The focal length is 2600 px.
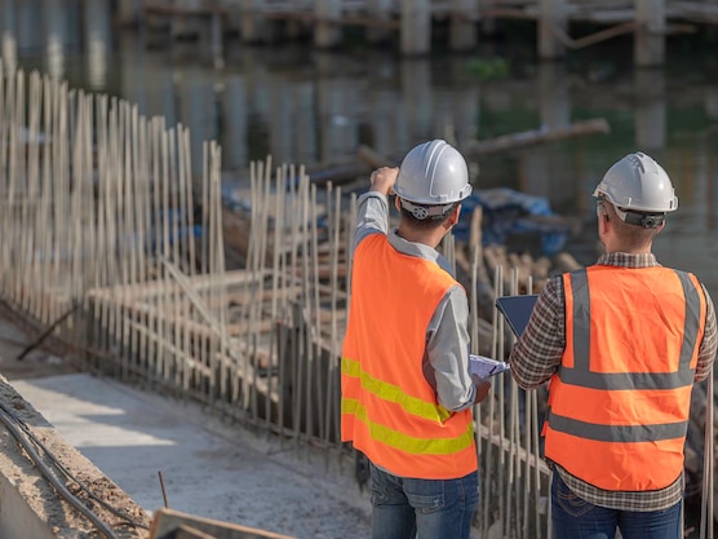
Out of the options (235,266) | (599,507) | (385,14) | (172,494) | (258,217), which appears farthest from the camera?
(385,14)

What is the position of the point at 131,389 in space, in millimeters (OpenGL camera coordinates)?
(-1406, -741, -16056)

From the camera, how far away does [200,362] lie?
606 inches

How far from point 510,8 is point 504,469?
45.5 metres

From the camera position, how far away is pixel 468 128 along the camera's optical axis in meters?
39.1

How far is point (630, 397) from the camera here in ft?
23.9

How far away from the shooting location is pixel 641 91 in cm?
4487

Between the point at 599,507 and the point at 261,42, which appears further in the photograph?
the point at 261,42

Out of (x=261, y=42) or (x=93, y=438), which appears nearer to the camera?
(x=93, y=438)

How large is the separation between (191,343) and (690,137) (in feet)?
70.3

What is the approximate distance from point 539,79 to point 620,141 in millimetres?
12569

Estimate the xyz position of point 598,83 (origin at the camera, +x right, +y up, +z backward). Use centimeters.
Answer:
(434, 337, -4718)

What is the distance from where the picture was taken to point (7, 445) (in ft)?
31.4

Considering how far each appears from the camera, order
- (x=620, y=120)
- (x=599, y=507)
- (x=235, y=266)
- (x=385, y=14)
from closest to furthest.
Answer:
(x=599, y=507)
(x=235, y=266)
(x=620, y=120)
(x=385, y=14)

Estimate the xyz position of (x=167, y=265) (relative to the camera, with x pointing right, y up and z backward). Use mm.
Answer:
(-1104, 22, -14983)

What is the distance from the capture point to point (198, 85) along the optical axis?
49172 mm

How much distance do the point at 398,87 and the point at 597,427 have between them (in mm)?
40441

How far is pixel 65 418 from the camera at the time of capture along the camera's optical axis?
562 inches

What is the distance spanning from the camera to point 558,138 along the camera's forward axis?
1321 inches

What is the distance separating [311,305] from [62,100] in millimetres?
4488

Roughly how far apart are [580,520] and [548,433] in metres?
0.30

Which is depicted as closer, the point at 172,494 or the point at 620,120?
the point at 172,494

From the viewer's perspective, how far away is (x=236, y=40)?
2507 inches
